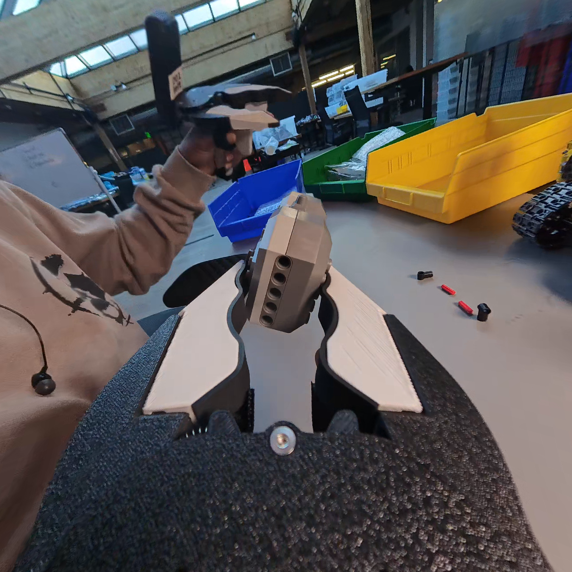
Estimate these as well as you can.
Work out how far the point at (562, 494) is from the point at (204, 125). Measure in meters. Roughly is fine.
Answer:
Roughly 0.46 meters in a straight line.
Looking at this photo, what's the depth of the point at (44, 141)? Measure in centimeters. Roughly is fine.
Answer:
Estimated at 229 centimeters.
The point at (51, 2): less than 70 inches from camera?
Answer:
no
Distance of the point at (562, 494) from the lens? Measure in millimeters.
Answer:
Roughly 123 millimeters.
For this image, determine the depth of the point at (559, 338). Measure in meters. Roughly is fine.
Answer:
Roughly 0.19 meters from the viewpoint.
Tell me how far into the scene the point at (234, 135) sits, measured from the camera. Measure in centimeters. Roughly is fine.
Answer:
Roughly 34 centimeters from the viewpoint.
